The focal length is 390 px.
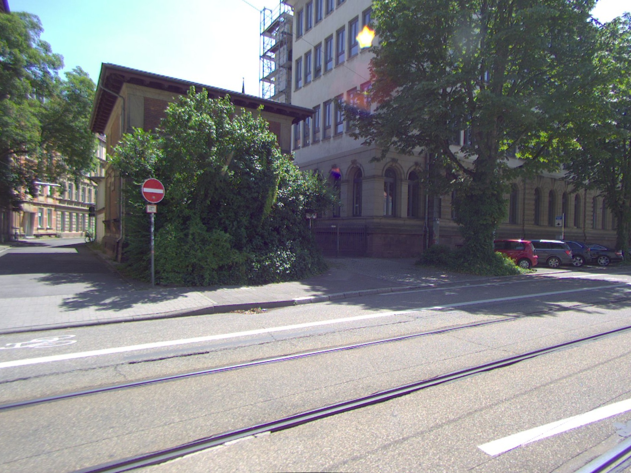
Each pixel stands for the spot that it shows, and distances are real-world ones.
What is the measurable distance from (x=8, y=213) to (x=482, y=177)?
125ft

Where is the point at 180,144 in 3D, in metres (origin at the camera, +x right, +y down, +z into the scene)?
(-4.18, -2.75, 12.03)

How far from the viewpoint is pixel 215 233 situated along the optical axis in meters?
11.2

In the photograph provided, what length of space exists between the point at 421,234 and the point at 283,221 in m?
13.6

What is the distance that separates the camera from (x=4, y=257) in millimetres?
13853

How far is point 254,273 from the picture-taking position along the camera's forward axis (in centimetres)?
1149

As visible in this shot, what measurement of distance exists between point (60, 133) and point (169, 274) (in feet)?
85.5

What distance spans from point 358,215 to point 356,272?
1061 centimetres

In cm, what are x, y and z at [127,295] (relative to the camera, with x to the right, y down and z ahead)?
(-412, 125, 847)

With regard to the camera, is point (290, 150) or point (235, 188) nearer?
point (235, 188)

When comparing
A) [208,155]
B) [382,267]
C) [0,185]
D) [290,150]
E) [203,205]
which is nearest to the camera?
[208,155]

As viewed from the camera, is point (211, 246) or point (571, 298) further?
point (211, 246)

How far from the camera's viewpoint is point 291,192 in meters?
13.1

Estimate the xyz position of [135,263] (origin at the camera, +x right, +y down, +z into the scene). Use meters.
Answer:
(-5.61, 0.81, 12.04)

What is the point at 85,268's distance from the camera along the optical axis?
1206cm

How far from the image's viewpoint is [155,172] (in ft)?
39.6

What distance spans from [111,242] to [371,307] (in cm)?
1486

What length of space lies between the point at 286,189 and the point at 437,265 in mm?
8200

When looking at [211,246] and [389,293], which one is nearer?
[389,293]

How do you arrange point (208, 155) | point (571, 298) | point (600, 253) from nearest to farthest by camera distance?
point (571, 298) < point (208, 155) < point (600, 253)

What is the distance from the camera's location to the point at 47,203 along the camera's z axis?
148 feet

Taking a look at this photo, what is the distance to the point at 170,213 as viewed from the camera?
1173 cm

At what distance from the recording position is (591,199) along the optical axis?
3746cm
